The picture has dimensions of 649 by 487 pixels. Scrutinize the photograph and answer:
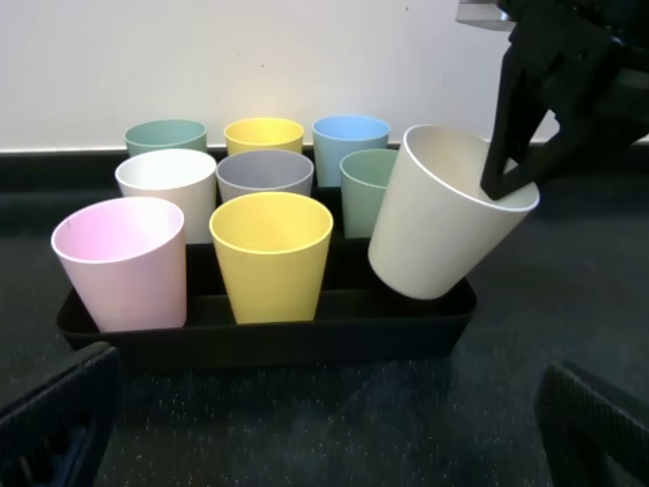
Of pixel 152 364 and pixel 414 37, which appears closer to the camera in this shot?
pixel 152 364

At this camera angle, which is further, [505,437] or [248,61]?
[248,61]

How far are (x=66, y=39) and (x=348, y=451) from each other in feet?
1.456

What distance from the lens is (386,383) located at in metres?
0.273

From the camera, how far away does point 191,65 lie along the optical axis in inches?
16.76

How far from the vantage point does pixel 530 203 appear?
0.229m

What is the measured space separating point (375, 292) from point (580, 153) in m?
0.180

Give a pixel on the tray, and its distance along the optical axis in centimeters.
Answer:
(277, 342), 26.4 centimeters

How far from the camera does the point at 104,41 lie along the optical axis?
417 millimetres

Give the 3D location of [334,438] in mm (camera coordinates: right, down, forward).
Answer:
(5, 107, 240)

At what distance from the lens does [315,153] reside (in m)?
0.422

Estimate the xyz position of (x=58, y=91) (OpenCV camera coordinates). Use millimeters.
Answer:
(-274, -157, 439)

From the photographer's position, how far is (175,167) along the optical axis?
0.363 m

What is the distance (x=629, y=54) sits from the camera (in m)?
0.170

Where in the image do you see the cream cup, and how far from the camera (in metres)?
[437,218], 0.228 metres

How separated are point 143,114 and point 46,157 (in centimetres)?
12.2

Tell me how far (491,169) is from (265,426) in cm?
19.0

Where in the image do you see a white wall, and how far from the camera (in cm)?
(47,68), 42.7 cm

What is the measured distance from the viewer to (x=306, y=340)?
26.4 cm
